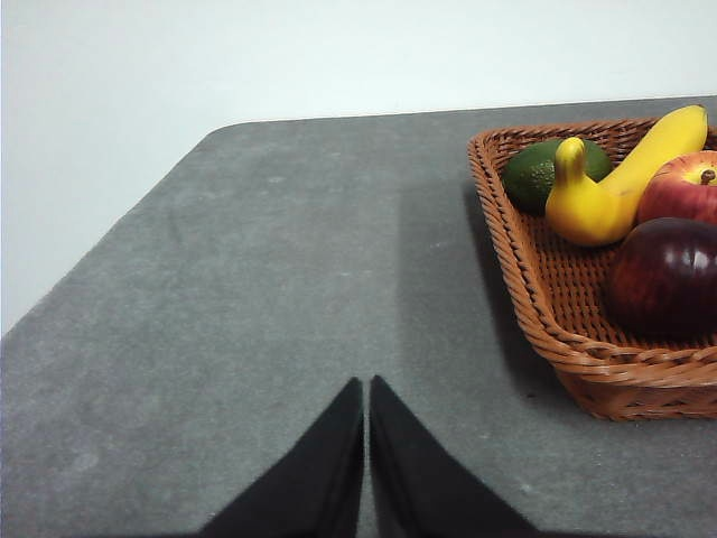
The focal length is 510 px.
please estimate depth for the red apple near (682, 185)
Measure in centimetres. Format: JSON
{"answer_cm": 30.2}
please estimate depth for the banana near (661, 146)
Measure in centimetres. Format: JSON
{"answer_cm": 36.5}
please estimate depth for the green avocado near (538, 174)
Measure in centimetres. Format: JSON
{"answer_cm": 38.4}
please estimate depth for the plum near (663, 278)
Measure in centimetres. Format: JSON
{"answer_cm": 25.3}
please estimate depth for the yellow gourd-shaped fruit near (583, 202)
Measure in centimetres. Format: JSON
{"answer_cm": 31.2}
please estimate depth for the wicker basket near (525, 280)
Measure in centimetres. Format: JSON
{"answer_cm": 25.4}
